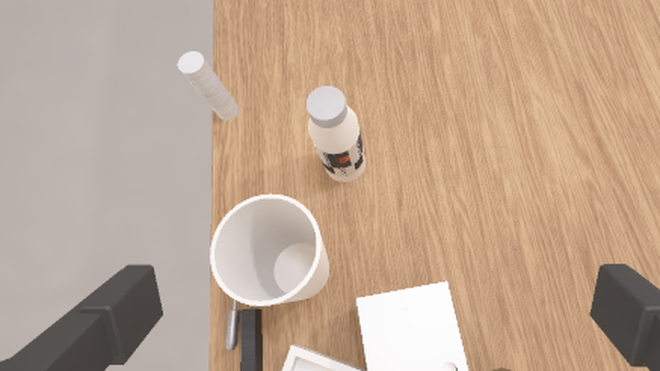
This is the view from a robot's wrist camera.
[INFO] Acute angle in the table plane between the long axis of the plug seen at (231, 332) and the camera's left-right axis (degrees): 89
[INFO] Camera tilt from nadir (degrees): 22
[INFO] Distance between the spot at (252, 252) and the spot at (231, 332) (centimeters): 7.9
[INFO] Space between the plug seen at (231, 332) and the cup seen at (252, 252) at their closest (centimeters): 3.1
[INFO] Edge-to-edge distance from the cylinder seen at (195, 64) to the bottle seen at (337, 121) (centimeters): 11.5
